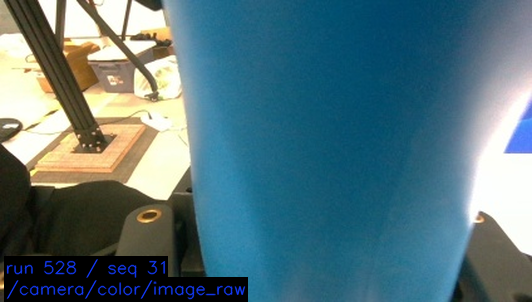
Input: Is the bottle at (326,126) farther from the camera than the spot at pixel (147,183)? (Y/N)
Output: N
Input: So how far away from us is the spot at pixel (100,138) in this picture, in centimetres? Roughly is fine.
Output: 196 cm
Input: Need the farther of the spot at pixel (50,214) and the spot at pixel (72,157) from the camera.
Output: the spot at pixel (72,157)
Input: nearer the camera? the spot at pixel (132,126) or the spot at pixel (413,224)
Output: the spot at pixel (413,224)
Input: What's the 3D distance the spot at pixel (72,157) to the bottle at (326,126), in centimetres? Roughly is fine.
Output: 227 cm
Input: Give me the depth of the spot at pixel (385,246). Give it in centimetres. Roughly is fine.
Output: 5 cm
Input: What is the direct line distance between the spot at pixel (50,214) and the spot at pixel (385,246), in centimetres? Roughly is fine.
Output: 45 cm
